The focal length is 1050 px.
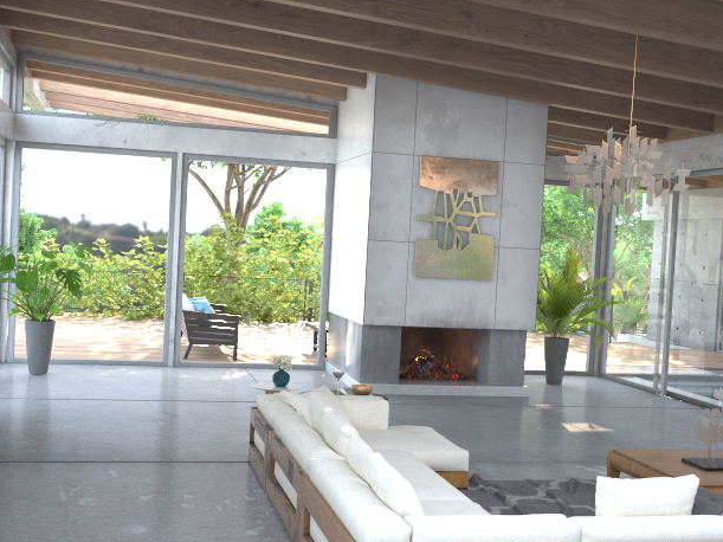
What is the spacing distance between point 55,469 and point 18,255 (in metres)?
6.15

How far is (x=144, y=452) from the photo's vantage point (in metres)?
7.97

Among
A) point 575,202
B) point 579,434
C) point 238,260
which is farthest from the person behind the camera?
point 575,202

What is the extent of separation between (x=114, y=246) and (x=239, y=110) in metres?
2.32

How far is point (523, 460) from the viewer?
8.33 m

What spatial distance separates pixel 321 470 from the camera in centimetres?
527

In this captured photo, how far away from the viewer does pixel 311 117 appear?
44.5ft

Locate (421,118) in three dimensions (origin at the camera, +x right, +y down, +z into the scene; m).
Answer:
(0.67, -1.69, 11.68)

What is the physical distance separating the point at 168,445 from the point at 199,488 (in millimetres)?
1426

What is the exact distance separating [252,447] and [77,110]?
677 centimetres

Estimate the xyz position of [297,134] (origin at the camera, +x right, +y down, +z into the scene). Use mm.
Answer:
(-815, -1749, 13504)

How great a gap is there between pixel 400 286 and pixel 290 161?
108 inches

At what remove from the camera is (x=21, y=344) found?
1292 centimetres

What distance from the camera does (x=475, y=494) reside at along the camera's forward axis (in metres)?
7.07

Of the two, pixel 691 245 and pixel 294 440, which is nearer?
pixel 294 440

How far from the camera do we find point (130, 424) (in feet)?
29.9

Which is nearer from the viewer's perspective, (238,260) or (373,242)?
(373,242)

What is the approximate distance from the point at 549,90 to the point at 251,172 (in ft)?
13.4

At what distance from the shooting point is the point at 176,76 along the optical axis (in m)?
13.2

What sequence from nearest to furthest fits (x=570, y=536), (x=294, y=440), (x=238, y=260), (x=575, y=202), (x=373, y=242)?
(x=570, y=536)
(x=294, y=440)
(x=373, y=242)
(x=238, y=260)
(x=575, y=202)

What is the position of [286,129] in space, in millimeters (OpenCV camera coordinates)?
(-952, -1810, 13518)

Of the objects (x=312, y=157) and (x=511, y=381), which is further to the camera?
(x=312, y=157)

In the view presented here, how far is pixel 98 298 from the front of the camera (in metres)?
13.1
